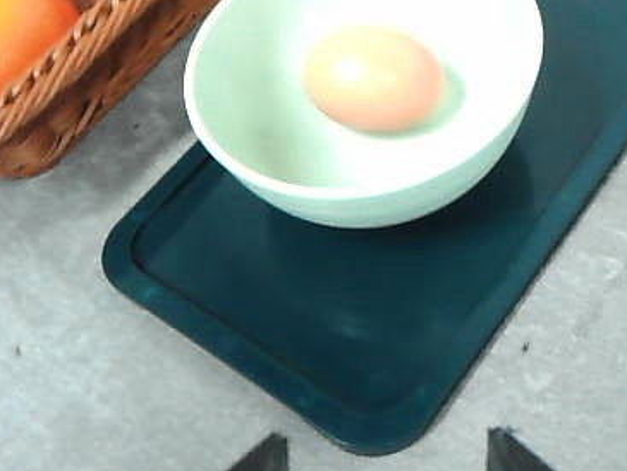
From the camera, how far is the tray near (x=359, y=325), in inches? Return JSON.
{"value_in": 11.8}
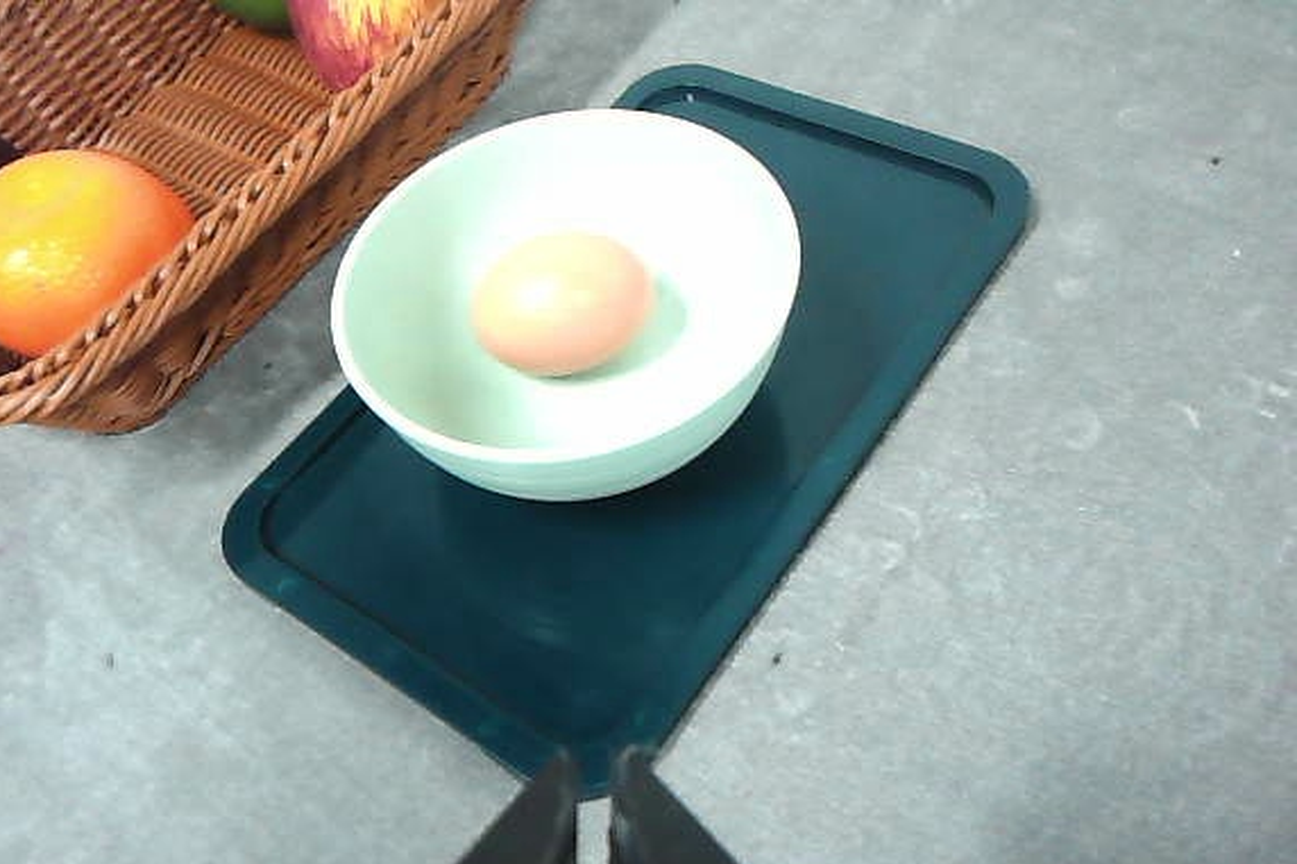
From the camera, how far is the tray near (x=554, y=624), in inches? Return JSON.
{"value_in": 11.9}
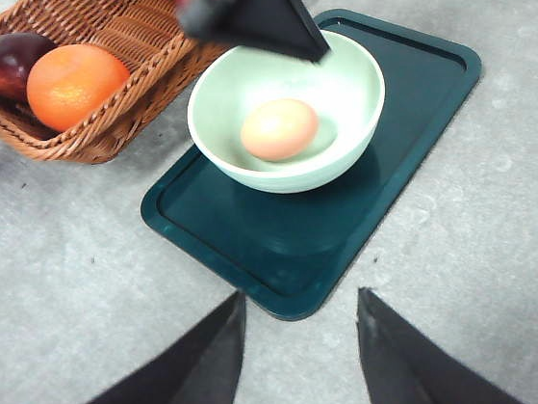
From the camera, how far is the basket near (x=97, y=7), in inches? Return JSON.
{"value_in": 17.5}
